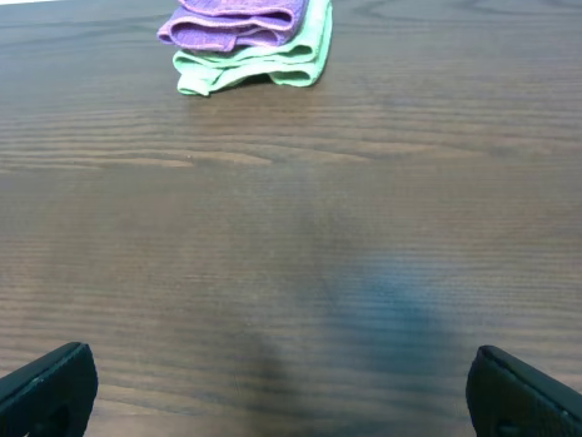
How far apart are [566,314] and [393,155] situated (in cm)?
15.0

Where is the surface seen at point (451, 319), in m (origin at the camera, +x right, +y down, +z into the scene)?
(0.087, 0.055, 0.223)

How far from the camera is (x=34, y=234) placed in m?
0.280

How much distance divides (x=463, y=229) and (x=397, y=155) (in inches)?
3.07

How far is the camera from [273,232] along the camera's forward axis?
0.269 m

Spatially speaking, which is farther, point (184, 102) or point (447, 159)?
point (184, 102)

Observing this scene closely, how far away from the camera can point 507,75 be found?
36.6cm

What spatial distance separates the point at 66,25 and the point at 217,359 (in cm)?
48.9

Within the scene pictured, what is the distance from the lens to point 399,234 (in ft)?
0.858

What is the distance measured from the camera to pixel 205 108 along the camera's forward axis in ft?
1.192

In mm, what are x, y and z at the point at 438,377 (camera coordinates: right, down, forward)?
(73, 79, 204)

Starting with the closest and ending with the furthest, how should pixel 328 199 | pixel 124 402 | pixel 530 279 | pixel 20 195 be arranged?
pixel 124 402 < pixel 530 279 < pixel 328 199 < pixel 20 195

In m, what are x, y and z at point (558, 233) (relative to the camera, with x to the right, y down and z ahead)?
(0.165, 0.009, 0.255)

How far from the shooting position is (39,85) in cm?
41.0

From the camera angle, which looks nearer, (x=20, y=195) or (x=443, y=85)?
(x=20, y=195)

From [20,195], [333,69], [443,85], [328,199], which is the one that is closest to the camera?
[328,199]

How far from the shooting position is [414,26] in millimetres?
433

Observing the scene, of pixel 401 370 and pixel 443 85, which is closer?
pixel 401 370

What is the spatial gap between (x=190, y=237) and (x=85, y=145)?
15.0cm

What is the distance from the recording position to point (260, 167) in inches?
12.21

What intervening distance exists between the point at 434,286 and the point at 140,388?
0.563ft

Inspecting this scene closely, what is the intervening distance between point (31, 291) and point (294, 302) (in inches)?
6.59

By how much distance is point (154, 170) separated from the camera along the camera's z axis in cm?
31.5
